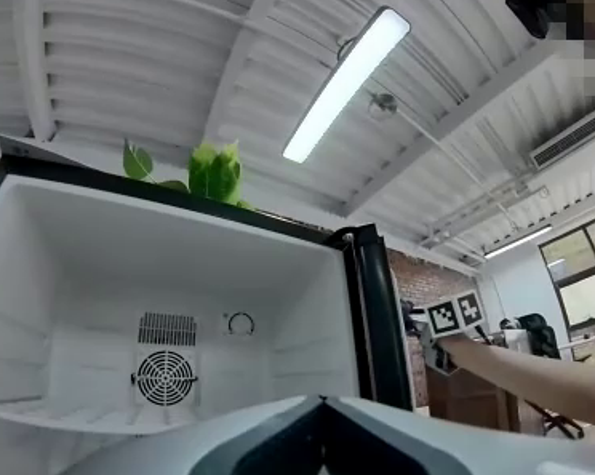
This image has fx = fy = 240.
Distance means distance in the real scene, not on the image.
As the crow flies, the spot at (303, 139) to the spot at (371, 195) is one hundred twenty centimetres.
The spot at (227, 448) has a depth from the camera of five centimetres.
Between the spot at (303, 139) and the spot at (296, 275), the one that lies farther from the camera is the spot at (303, 139).
The distance from the camera to the spot at (312, 275) comes out to thirty-three centimetres.
